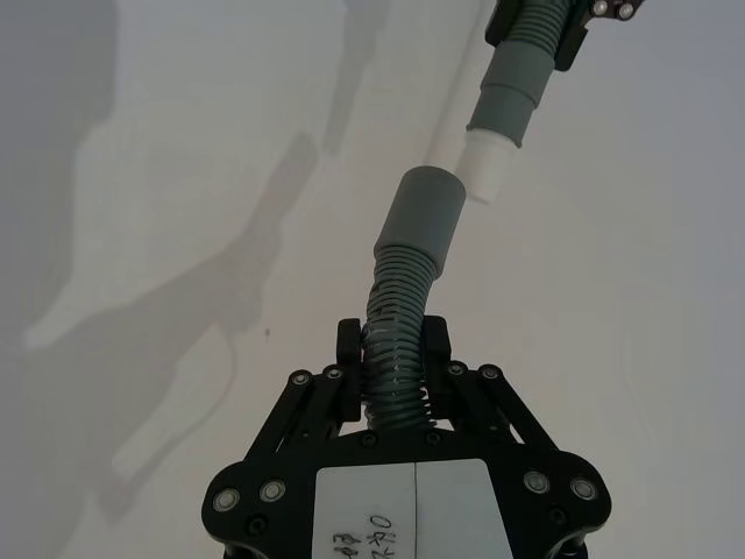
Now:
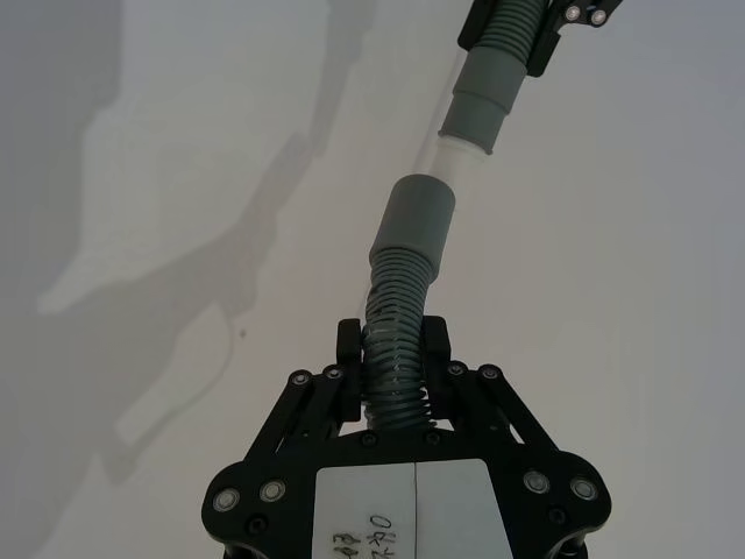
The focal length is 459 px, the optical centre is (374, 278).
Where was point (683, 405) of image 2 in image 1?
[704, 399]
